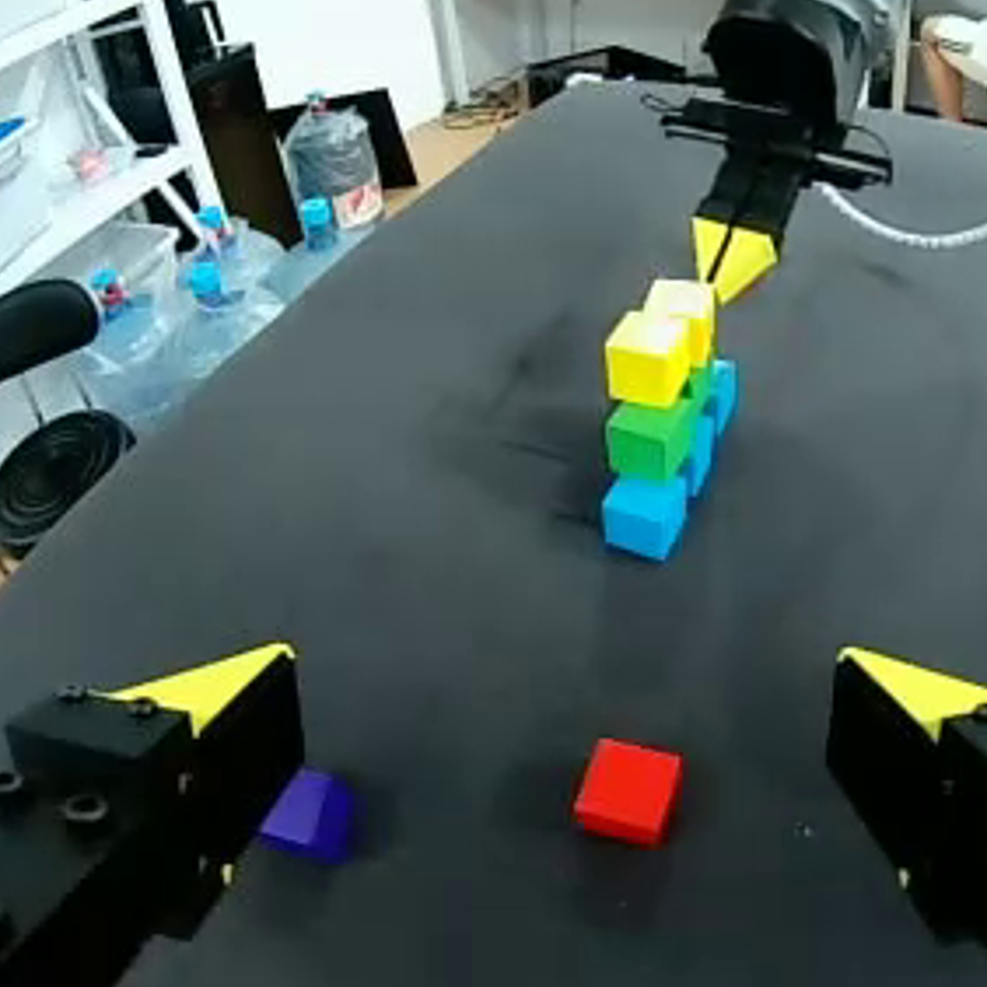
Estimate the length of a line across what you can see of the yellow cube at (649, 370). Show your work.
Real size: about 4.2 cm
Edges: (649, 313), (649, 404)
Apparent size = 404 - 313 = 91 px
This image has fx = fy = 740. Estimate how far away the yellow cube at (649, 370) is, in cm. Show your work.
Distance = focal length * real size / apparent size = 740 * 4.2 / 91 = 34.2 cm
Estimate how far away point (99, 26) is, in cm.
145.4
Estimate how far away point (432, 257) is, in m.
0.587
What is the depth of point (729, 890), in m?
0.218
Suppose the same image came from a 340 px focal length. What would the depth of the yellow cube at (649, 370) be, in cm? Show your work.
Distance = focal length * real size / apparent size = 340 * 4.2 / 91 = 15.7 cm
